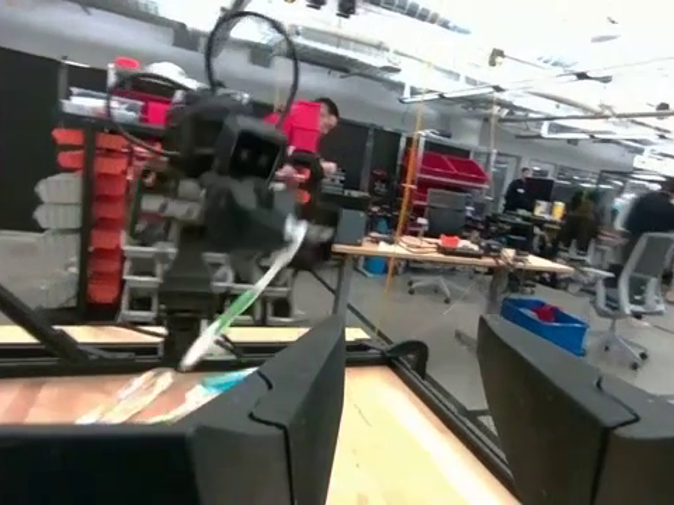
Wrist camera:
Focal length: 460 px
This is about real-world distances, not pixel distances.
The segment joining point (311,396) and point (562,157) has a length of 6.45 meters.
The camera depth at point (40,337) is 0.63 meters.
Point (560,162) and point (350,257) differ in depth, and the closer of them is point (350,257).
